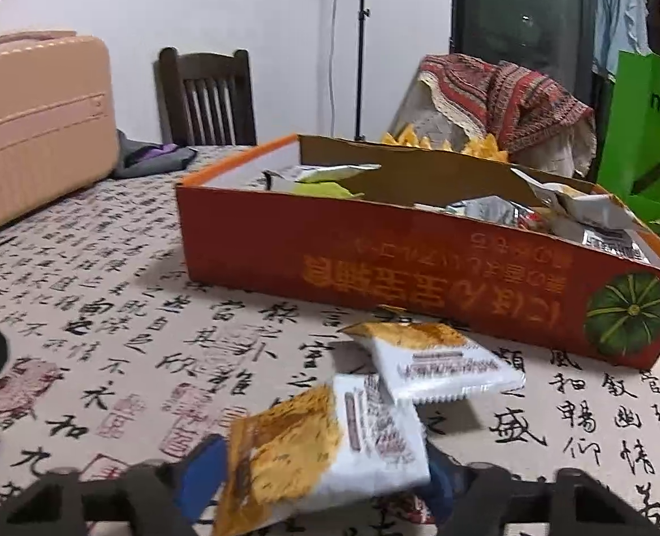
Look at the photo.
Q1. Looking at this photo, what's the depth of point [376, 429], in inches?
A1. about 4.9 in

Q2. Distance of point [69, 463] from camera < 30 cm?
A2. yep

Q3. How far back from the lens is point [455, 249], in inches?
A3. about 8.7 in

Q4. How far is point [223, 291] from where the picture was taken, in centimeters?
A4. about 27.5 cm

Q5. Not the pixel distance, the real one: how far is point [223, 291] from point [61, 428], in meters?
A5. about 0.141 m

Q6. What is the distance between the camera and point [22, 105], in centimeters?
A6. about 39.6 cm

